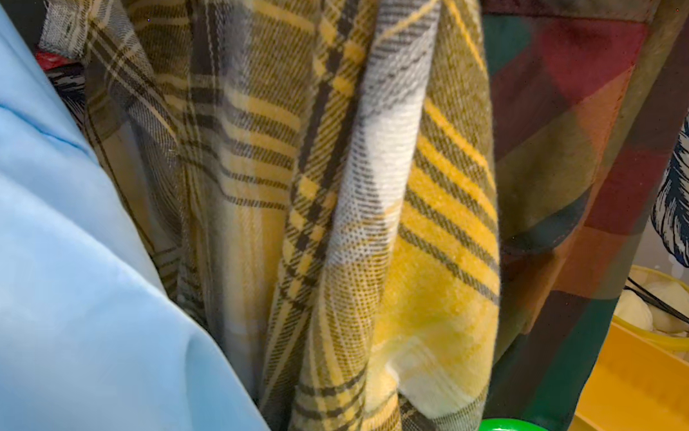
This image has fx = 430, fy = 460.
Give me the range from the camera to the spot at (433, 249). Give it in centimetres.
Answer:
11.1 cm
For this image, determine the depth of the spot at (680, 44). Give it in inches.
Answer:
7.0 in
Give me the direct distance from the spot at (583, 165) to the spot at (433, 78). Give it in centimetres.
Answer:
13.1 cm
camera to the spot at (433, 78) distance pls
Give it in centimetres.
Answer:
9.6 cm
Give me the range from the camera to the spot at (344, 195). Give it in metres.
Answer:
0.102 m
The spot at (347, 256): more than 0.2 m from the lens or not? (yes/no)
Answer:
no
